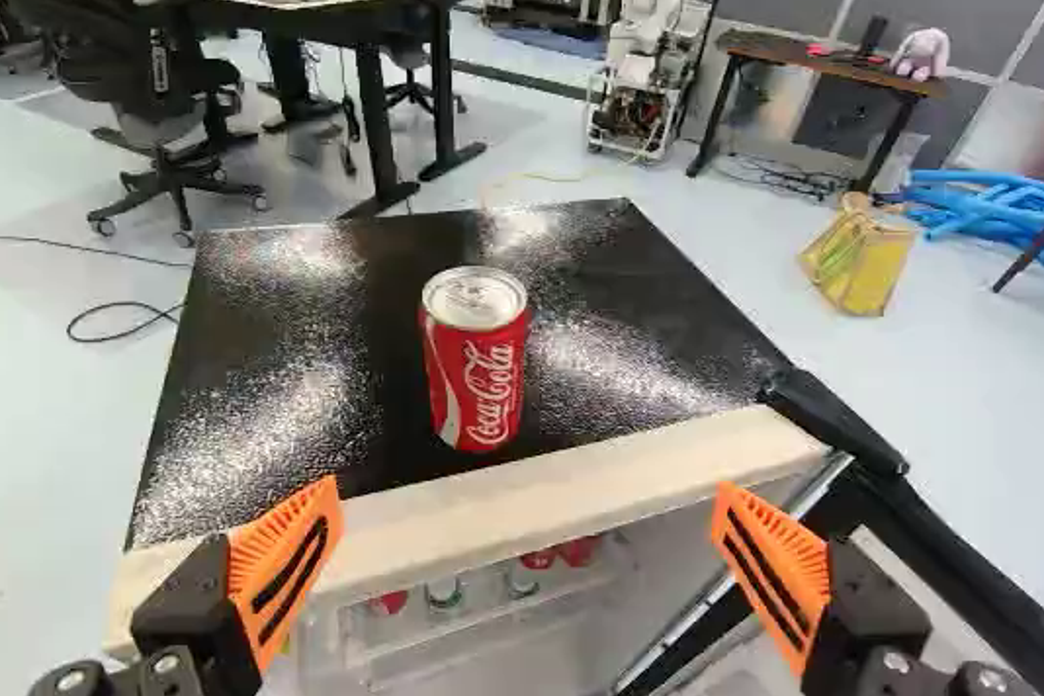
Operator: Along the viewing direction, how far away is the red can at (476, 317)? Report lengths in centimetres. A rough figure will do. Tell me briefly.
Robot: The distance between the lens and the red can at (476, 317) is 24 centimetres.
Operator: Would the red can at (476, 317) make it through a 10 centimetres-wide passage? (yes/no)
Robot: yes
